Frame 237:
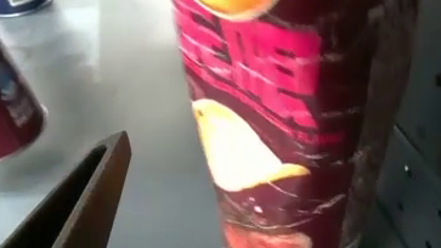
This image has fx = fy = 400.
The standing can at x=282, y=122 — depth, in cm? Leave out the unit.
10.8
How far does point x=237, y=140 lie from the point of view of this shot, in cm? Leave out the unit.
12.2
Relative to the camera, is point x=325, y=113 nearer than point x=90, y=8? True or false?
true
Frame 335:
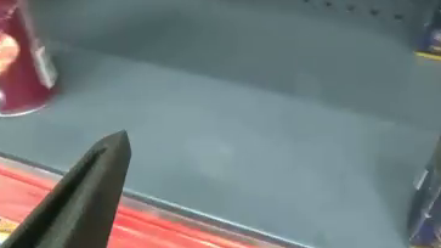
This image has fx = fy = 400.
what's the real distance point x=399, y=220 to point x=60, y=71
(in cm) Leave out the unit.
30.1
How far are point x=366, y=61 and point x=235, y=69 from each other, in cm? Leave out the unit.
12.3
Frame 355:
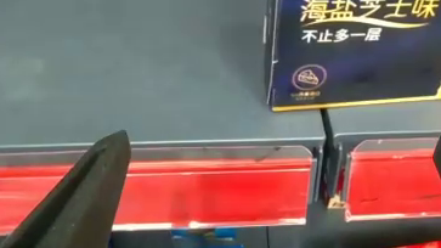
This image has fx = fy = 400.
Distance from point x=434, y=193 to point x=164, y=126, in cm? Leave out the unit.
14.8
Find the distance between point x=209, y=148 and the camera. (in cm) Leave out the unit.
19.7
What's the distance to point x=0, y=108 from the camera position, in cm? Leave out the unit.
22.4
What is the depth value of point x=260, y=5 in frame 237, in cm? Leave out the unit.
8.7
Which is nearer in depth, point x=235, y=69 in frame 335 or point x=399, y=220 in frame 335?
point x=399, y=220 in frame 335
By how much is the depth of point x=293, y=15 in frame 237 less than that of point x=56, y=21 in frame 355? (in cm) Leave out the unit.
18.4
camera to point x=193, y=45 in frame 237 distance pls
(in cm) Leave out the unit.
10.9
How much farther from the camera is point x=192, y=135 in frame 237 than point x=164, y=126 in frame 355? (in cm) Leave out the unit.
7.9
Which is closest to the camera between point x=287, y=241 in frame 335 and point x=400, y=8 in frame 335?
point x=287, y=241 in frame 335
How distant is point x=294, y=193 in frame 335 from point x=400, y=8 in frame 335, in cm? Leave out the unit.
27.4
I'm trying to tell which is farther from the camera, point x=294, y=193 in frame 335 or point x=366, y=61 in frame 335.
point x=366, y=61 in frame 335
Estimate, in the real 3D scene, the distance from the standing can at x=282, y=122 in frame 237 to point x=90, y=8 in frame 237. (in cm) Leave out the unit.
40.8
